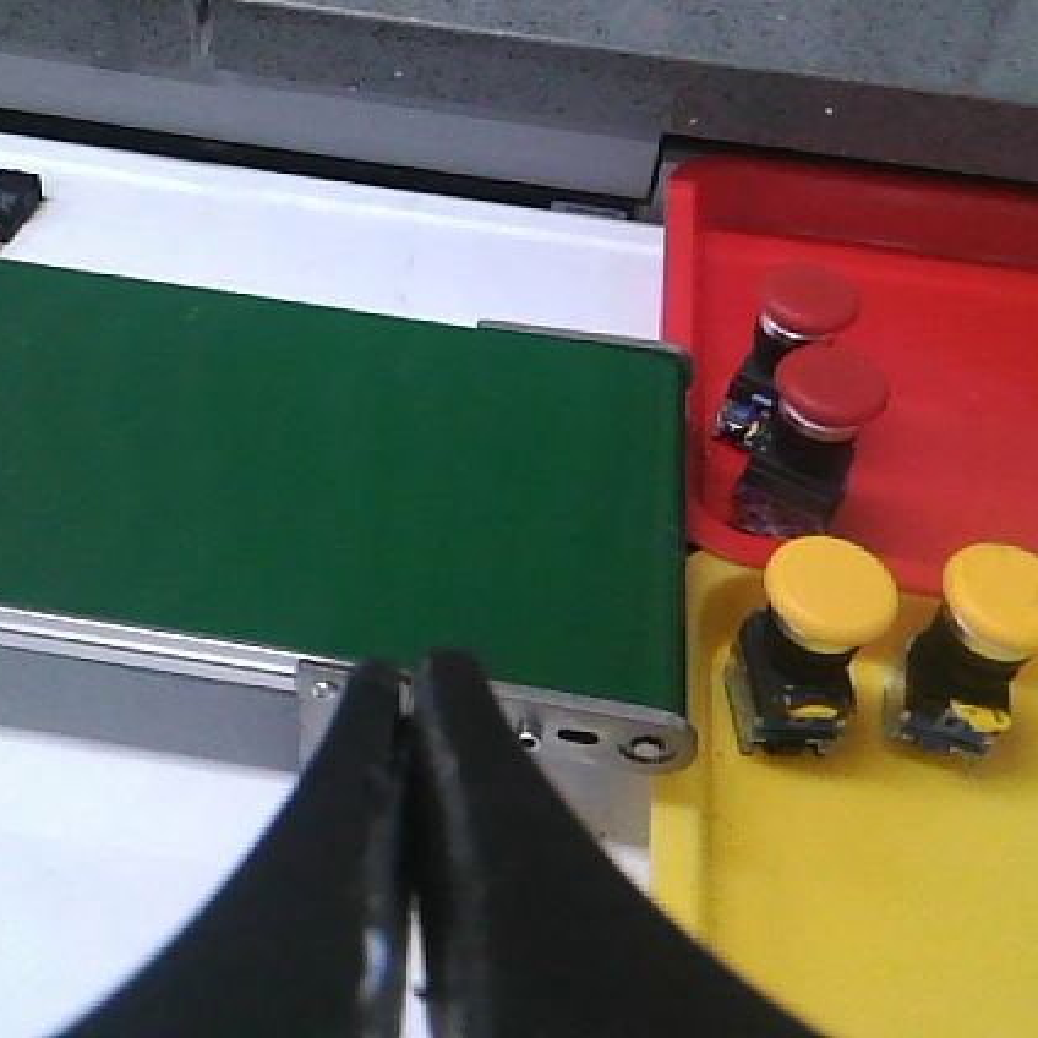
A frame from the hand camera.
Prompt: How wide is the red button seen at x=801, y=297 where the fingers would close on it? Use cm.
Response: Close to 3.5 centimeters.

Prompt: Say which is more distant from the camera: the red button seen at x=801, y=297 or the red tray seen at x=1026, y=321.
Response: My answer is the red tray.

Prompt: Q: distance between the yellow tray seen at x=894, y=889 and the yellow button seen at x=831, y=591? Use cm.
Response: Around 9.7 centimeters.

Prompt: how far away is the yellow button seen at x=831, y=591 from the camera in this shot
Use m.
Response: Maybe 0.354 meters.

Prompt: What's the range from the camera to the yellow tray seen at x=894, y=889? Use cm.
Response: The camera is 36.9 centimeters from the yellow tray seen at x=894, y=889.

